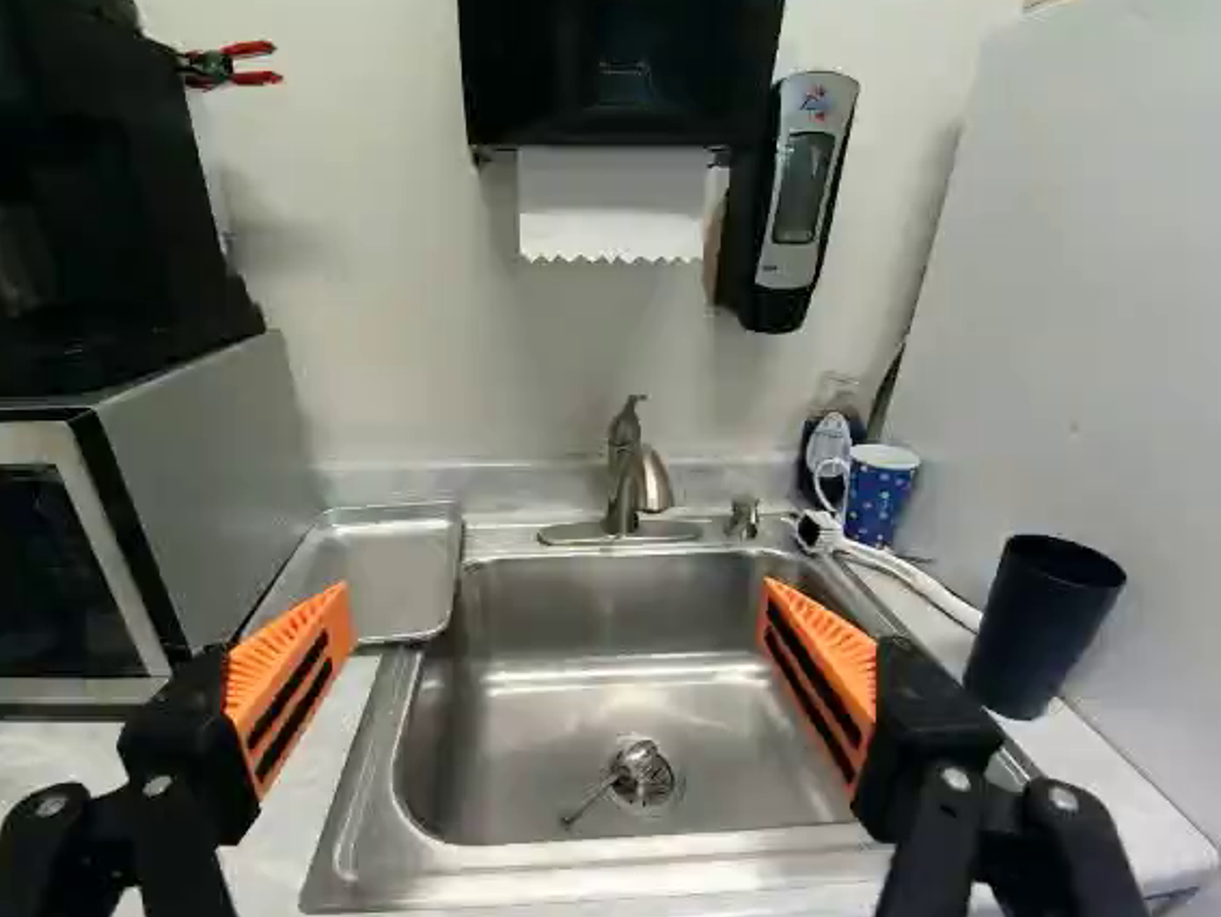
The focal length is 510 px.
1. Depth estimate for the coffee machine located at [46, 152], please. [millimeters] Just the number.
423
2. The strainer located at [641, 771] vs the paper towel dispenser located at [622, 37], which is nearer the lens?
paper towel dispenser
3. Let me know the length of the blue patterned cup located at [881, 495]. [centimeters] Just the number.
14.6
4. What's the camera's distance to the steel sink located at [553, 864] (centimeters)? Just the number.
39.6
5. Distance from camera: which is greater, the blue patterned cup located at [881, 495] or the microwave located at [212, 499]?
blue patterned cup
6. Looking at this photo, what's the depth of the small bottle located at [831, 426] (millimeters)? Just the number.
788
